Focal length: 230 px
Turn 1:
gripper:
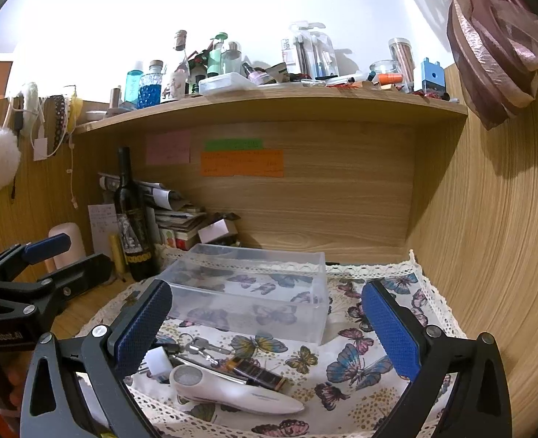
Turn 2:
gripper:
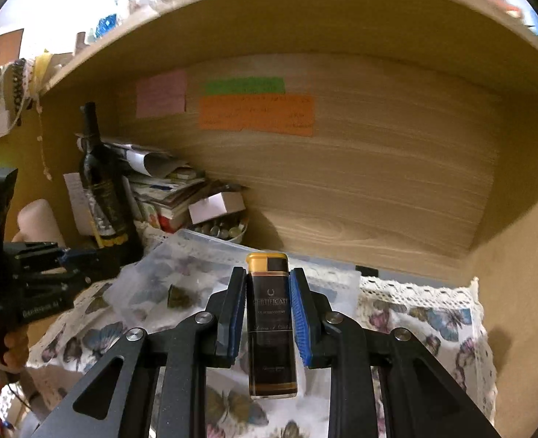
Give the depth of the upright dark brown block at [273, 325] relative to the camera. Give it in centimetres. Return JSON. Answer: {"estimate_cm": 10.0}
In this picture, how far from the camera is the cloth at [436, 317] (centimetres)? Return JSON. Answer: {"estimate_cm": 24.2}
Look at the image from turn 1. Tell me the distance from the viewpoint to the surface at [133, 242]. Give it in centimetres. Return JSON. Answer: {"estimate_cm": 40.9}
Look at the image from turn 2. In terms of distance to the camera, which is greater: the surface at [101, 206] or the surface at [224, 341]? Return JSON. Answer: {"estimate": "surface at [101, 206]"}
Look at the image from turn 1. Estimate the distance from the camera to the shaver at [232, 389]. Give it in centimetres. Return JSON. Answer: {"estimate_cm": 18.4}
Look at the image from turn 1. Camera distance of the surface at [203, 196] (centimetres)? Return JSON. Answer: {"estimate_cm": 56.1}
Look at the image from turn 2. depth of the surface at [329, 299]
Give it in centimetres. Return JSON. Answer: {"estimate_cm": 29.9}
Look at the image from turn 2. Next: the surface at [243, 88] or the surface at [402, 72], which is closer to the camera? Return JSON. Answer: {"estimate": "surface at [402, 72]"}
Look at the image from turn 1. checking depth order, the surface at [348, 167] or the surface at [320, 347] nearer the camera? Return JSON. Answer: {"estimate": "surface at [320, 347]"}
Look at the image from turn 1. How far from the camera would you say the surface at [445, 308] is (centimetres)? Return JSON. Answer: {"estimate_cm": 27.2}
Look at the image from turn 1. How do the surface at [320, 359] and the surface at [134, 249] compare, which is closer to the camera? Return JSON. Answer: {"estimate": "surface at [320, 359]"}
